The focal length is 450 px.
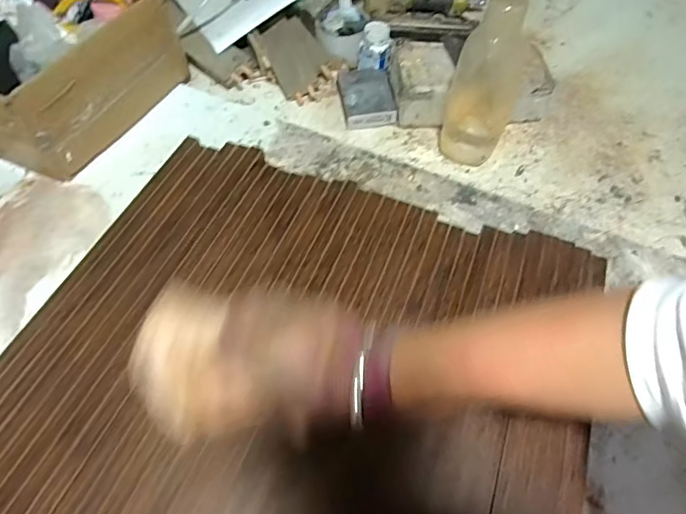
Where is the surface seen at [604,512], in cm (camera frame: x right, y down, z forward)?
(21.1, 20.7, 36.1)

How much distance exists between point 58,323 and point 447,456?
349 mm

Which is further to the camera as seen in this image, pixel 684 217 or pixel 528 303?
pixel 684 217

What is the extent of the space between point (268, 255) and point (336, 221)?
0.079m

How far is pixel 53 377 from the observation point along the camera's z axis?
0.369 metres

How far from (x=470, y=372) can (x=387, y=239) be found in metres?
0.194

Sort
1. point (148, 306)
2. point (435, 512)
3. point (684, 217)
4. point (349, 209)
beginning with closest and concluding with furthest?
point (435, 512), point (148, 306), point (349, 209), point (684, 217)

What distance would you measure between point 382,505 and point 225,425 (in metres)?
0.129

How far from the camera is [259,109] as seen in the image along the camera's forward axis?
2.079ft

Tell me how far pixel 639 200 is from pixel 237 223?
49.5 cm

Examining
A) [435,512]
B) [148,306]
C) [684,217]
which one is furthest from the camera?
[684,217]

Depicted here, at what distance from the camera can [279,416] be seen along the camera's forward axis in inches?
13.44

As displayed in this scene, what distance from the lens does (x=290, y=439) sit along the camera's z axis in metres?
0.335

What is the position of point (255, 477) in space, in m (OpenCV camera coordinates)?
(-0.064, 0.161, 0.326)

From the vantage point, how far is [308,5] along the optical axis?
2.209 ft

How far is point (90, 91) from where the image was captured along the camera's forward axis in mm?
519

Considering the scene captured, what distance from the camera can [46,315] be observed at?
1.314ft

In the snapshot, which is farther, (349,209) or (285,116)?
(285,116)

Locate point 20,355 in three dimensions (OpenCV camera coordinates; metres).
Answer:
(-0.275, 0.084, 0.380)

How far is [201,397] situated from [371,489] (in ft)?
0.475

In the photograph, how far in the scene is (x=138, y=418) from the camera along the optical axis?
35.1cm

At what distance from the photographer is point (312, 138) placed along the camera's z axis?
59.9cm

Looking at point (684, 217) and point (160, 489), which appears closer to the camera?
point (160, 489)
